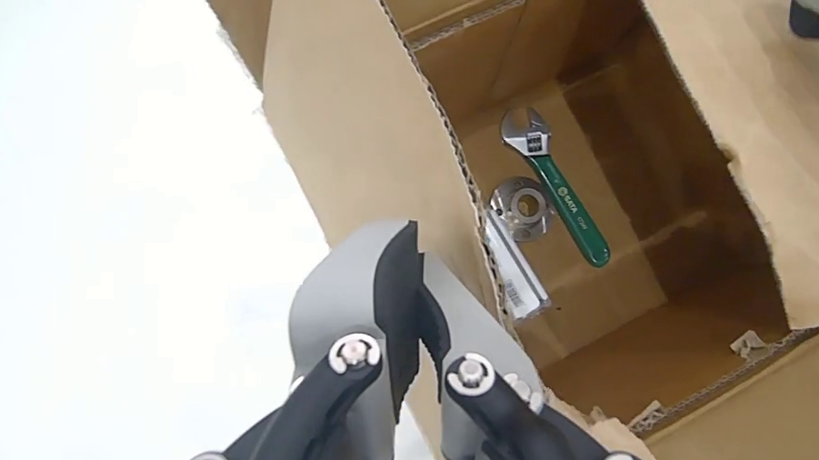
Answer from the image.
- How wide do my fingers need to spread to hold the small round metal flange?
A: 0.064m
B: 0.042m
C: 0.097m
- B
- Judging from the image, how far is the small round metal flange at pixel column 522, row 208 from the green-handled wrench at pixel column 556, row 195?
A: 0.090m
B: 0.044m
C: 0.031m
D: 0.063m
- C
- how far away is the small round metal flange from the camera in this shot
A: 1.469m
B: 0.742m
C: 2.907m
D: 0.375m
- D
